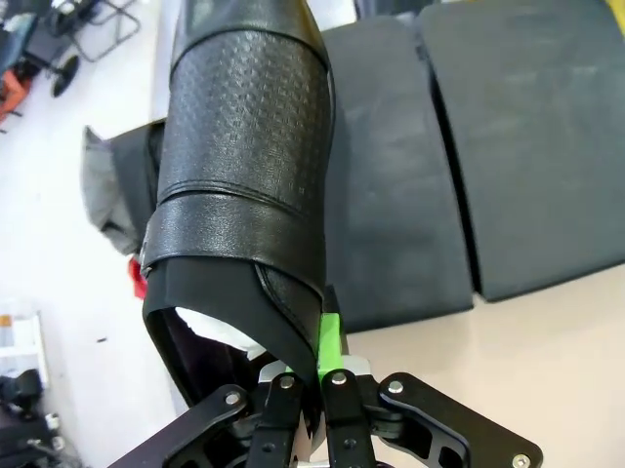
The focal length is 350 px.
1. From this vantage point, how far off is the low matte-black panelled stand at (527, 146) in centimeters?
24.2 centimeters
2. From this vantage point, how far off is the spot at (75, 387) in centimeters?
160.1 centimeters
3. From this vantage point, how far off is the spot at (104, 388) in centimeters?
153.1 centimeters
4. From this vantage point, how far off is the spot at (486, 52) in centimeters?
23.7 centimeters
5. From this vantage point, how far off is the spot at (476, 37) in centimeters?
23.7 centimeters
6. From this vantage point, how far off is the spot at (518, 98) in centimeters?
23.8 centimeters
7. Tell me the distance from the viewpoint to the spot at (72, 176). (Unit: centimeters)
179.7 centimeters
